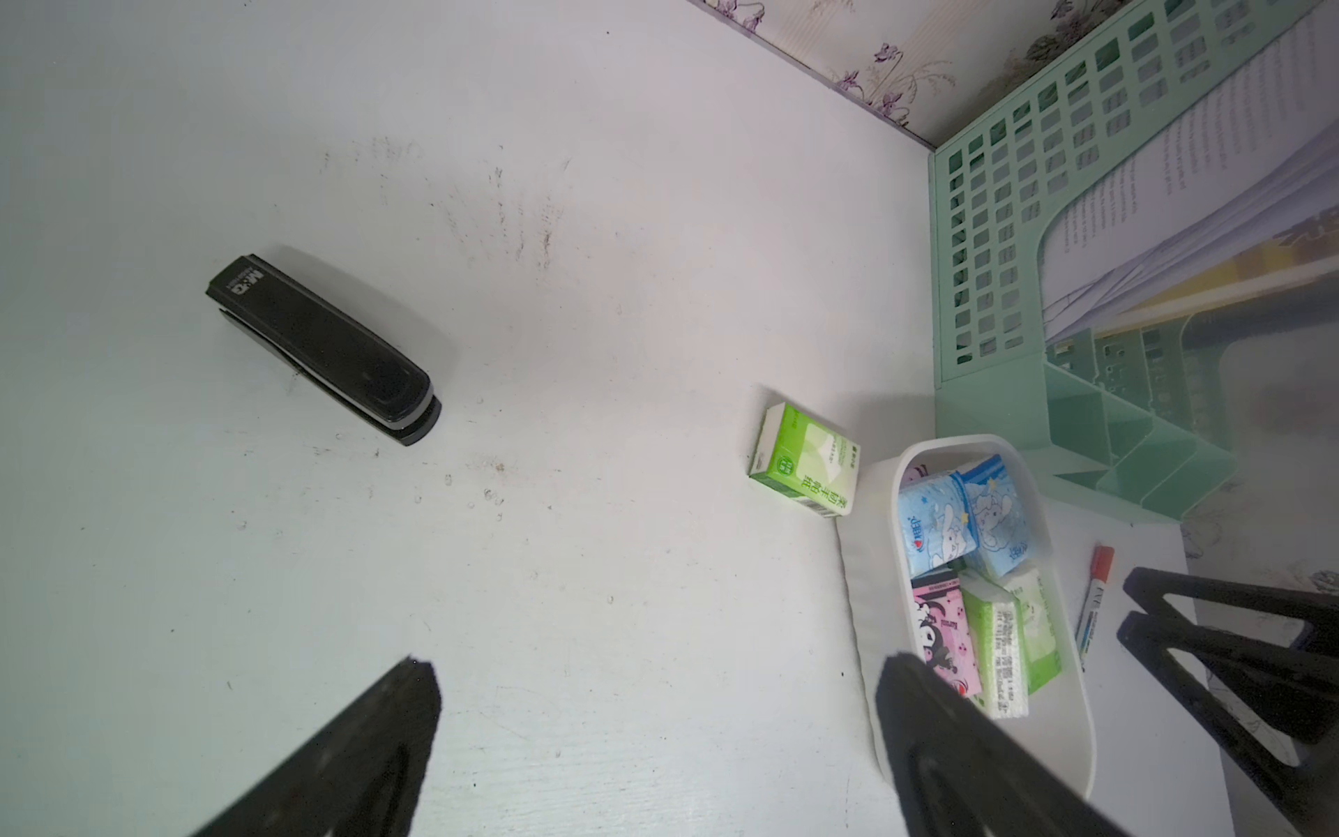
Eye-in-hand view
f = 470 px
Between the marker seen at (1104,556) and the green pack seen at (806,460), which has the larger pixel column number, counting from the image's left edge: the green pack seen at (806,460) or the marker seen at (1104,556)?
The marker

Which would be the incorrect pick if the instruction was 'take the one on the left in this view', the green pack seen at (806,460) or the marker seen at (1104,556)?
The marker

